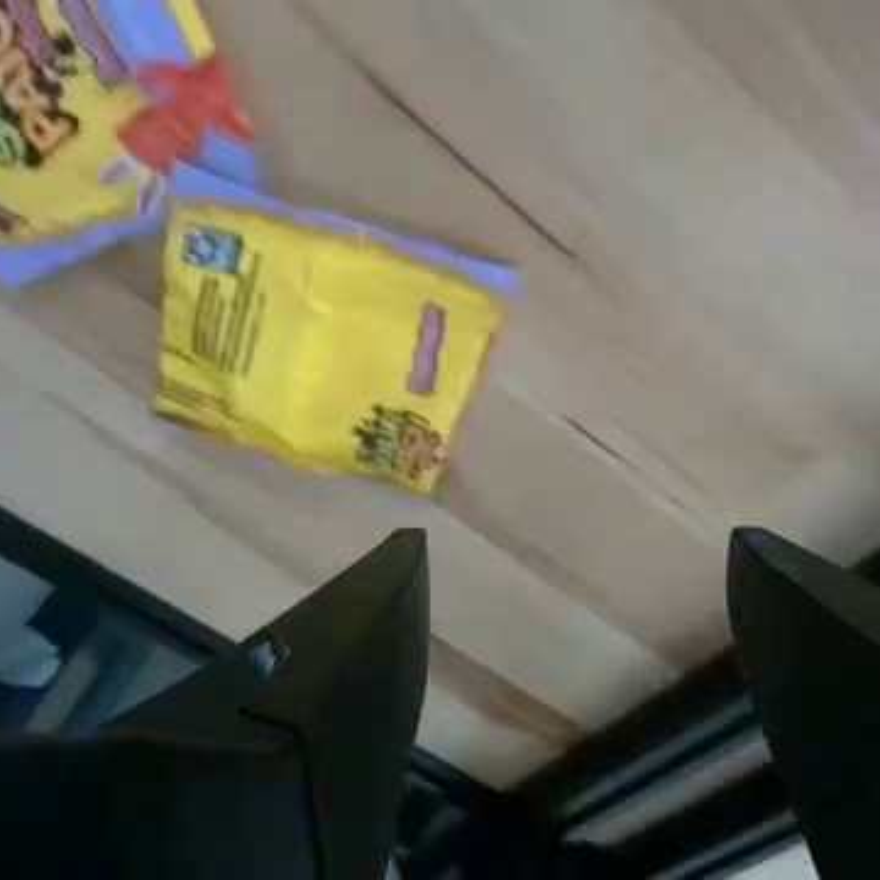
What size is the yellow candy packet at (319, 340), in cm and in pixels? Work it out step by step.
Real span: about 7.6 cm
Edge pixels: (165, 292), (471, 388)
Span in pixels = sqrt((471 - 165)^2 + (388 - 292)^2) = 321 px
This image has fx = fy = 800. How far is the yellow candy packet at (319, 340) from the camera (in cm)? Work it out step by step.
Distance = focal length * real span / span in pixels = 800 * 7.6 / 321 = 18.9 cm
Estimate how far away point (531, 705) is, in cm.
27.9
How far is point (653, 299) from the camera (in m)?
0.190
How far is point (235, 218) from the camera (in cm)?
18.0
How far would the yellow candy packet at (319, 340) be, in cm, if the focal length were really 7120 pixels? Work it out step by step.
Distance = focal length * real span / span in pixels = 7120 * 7.6 / 321 = 168.6 cm
